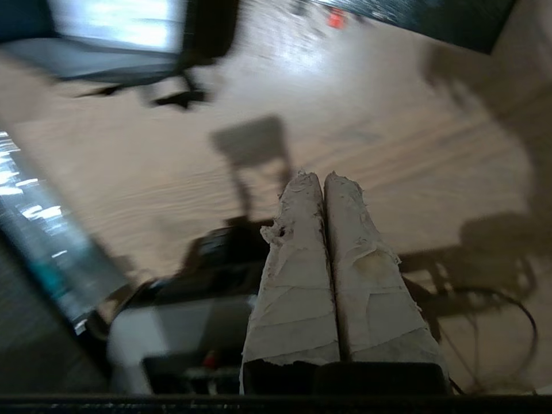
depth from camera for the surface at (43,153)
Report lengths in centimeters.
78.9 cm
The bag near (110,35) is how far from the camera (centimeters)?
62.9 cm
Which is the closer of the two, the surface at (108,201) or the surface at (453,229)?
the surface at (453,229)
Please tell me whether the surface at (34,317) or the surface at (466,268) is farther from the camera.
the surface at (34,317)
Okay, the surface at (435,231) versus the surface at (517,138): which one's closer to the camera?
the surface at (517,138)
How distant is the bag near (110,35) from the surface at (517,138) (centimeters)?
69.9 cm
